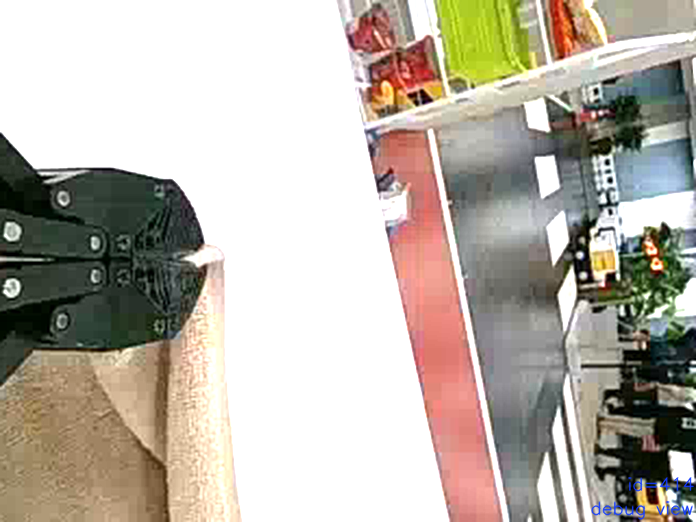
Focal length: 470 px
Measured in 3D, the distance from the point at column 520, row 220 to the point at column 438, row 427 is 9.7 feet.
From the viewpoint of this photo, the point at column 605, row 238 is 27.2 feet away.
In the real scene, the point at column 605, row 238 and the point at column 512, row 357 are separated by 18.5 feet, point to point.
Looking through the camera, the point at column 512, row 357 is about 12.7 feet away.
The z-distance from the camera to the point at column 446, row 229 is 9.9 feet.
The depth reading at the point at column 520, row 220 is 15.8 feet.
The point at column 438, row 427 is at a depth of 8.2 feet.
